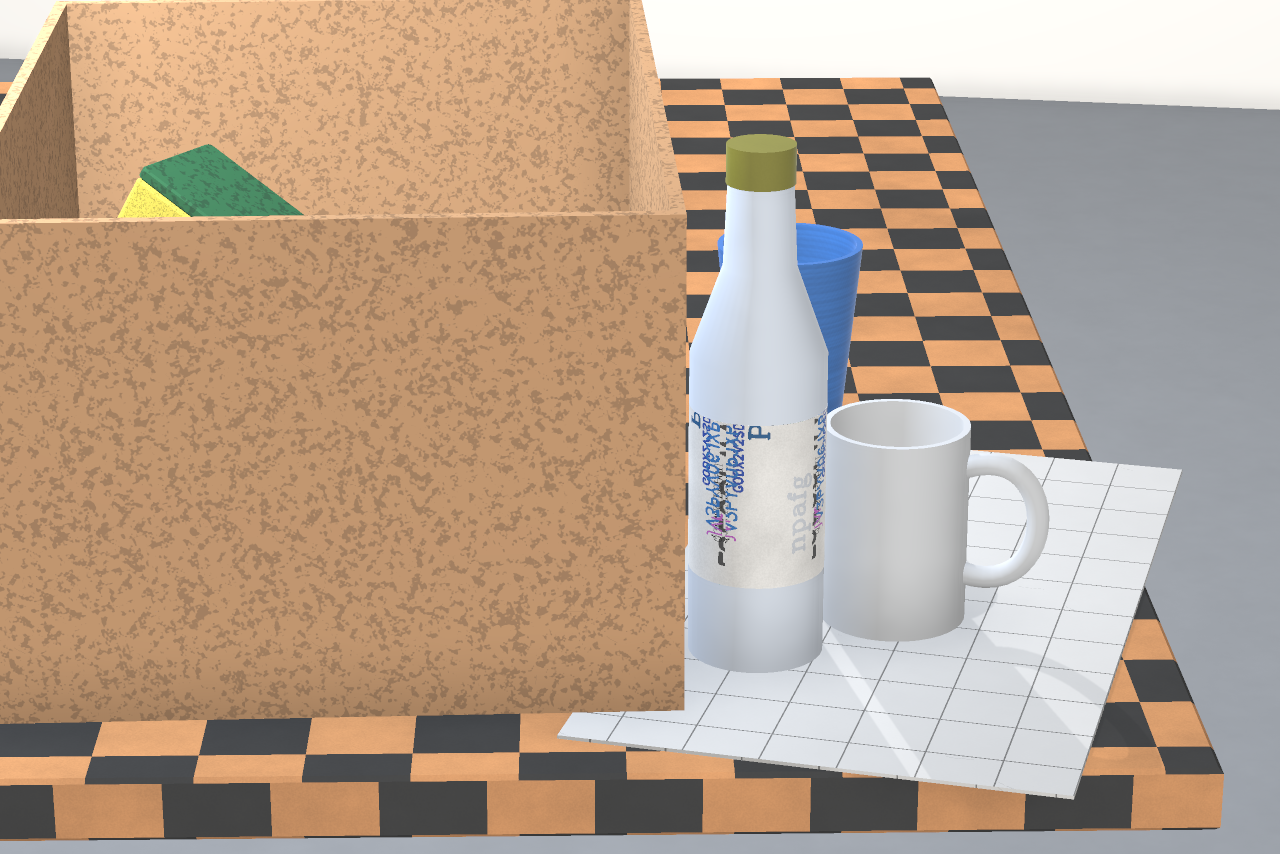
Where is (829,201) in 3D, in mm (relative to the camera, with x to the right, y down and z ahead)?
(123, -146, 2150)

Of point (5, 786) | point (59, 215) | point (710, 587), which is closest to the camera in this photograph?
point (5, 786)

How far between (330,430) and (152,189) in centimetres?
24.6

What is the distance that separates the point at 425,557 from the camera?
1.386 meters

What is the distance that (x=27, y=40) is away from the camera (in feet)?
16.778

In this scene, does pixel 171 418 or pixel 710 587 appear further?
pixel 710 587

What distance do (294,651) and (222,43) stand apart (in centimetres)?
43.1

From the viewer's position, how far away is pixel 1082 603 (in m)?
1.525

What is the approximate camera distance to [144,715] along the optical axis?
1.405 metres

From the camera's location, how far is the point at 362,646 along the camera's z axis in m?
1.399

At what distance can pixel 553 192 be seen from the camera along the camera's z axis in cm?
174.3

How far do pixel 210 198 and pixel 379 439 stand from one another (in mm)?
246

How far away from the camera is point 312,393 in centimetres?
135.9

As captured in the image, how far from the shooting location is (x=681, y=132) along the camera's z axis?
90.97 inches

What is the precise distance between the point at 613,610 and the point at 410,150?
0.415m

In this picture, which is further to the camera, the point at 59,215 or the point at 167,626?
the point at 59,215

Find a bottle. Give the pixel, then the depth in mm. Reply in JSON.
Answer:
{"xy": [757, 433], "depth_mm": 1413}

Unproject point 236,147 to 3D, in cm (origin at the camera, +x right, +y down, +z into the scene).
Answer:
(-21.0, -14.5, 172.7)
